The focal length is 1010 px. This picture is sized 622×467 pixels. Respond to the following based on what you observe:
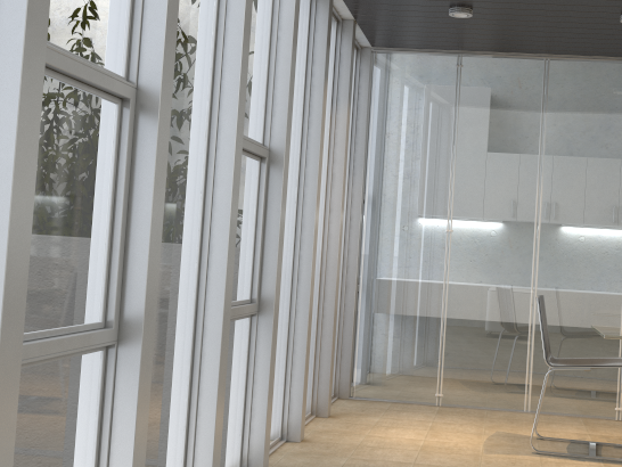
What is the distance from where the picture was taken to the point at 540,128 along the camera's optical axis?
24.7 feet

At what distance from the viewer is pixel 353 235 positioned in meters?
7.74

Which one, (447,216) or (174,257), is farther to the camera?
(447,216)

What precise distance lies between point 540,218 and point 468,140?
0.80 m

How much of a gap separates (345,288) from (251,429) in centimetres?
281

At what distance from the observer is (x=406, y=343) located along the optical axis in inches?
301

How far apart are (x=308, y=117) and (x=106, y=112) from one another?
9.51ft

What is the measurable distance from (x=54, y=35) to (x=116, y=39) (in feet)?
1.41

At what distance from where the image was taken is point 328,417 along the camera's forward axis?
685cm

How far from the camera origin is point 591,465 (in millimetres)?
5655

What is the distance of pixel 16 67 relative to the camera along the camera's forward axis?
7.74 feet

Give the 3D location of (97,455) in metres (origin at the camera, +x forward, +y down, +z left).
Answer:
(3.24, 0.69, 0.66)

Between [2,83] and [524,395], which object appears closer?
[2,83]

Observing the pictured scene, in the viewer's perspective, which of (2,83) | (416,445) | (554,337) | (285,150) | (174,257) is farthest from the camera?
(554,337)

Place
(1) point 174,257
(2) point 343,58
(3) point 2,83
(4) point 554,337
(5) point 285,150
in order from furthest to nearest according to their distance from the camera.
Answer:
(4) point 554,337, (2) point 343,58, (5) point 285,150, (1) point 174,257, (3) point 2,83

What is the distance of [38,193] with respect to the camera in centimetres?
273

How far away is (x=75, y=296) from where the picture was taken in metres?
3.01

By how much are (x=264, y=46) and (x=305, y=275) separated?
1.52m

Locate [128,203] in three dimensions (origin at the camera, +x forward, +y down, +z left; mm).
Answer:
(3264, -97, 576)

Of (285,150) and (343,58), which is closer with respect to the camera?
(285,150)

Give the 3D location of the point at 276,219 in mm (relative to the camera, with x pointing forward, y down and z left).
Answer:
(5048, -72, 170)

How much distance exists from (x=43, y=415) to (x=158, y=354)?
3.00 ft

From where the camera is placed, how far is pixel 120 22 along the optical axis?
10.5 ft
